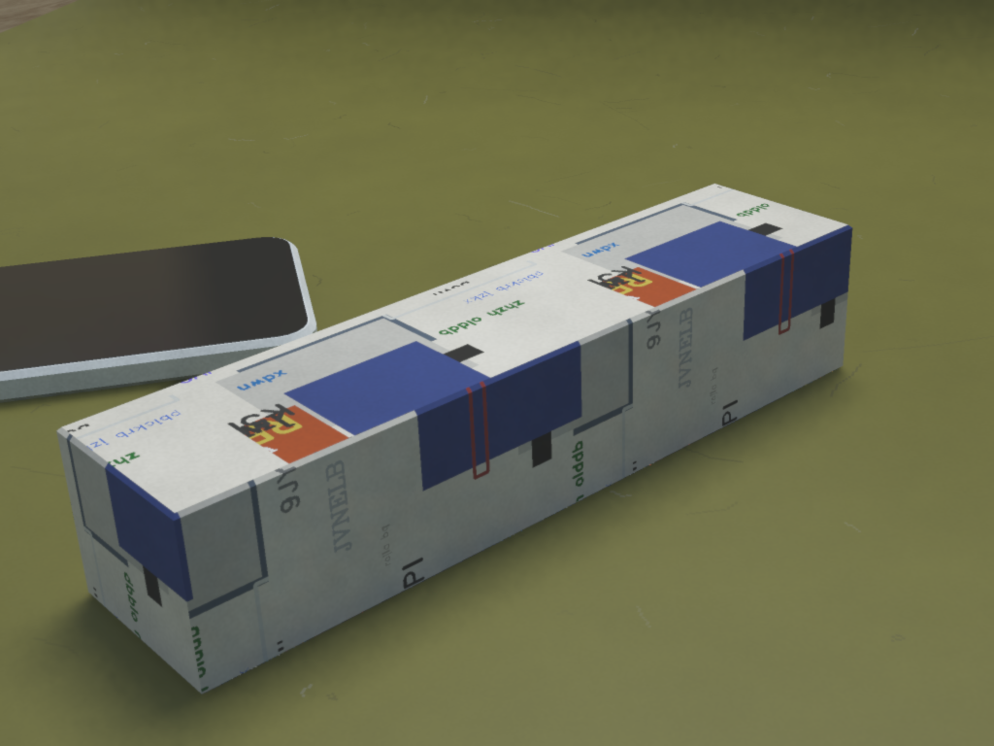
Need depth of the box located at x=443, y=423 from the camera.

27.8 cm

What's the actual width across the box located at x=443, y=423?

5.5 cm

